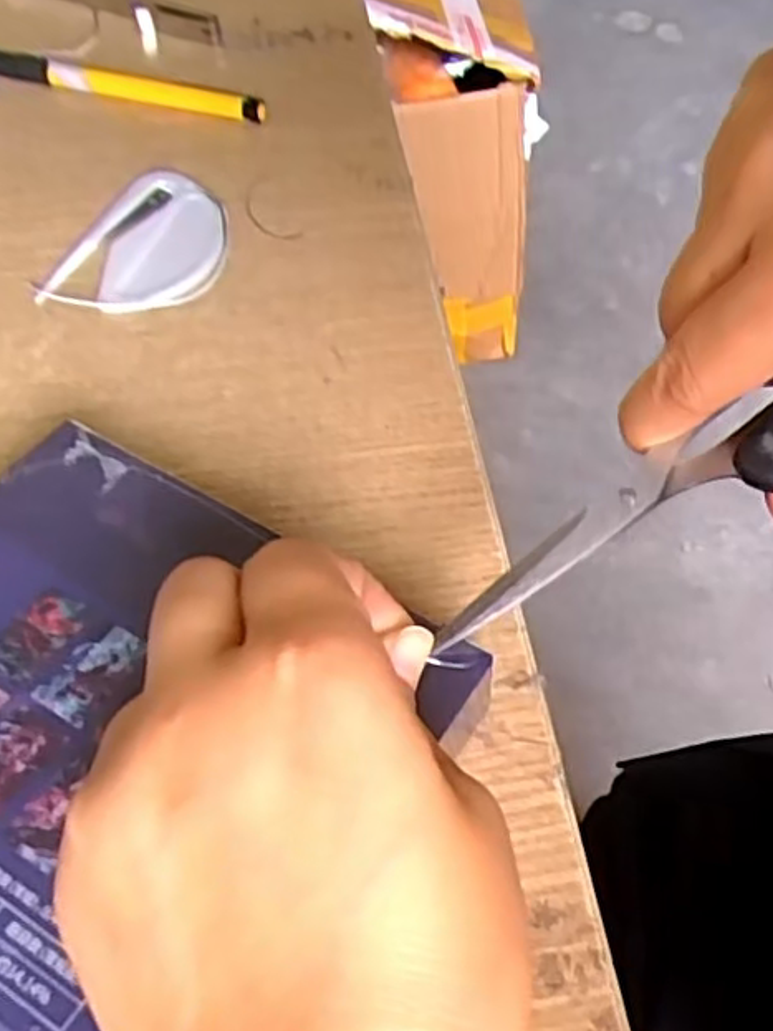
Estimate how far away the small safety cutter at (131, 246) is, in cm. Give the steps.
Edges: (188, 177), (69, 305)
Physical size parallel to the image plane ~ 6.0 cm
Size in the image = sqrt((188 - 69)**2 + (305 - 177)**2) = 175 px
Focal length ~ 960 px
Depth = focal length * physical size / size in the image = 960 * 6.0 / 175 = 32.9 cm
